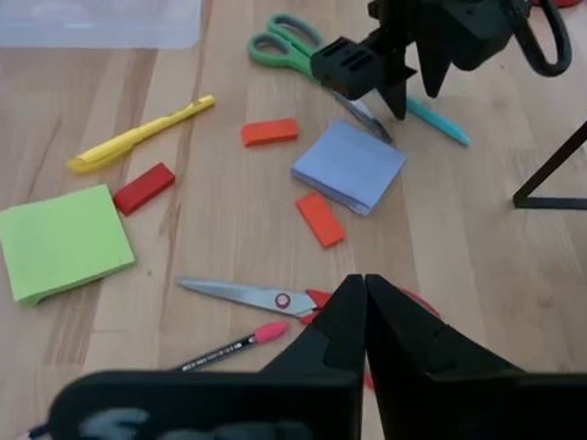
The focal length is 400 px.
1. For the spot at pixel (580, 131) and the spot at pixel (546, 131), whose distance to the camera is larger? Answer in a sentence.
Of the spot at pixel (580, 131) and the spot at pixel (546, 131), the camera is farther from the spot at pixel (546, 131).
2. Is the yellow highlighter at (141, 132) less than 30 in away from where the picture was taken?
yes
3. Which of the two, the spot at pixel (371, 115) or the spot at pixel (121, 388), is further from the camera? Answer in a sentence.
Between the spot at pixel (371, 115) and the spot at pixel (121, 388), the object deeper in the scene is the spot at pixel (371, 115).
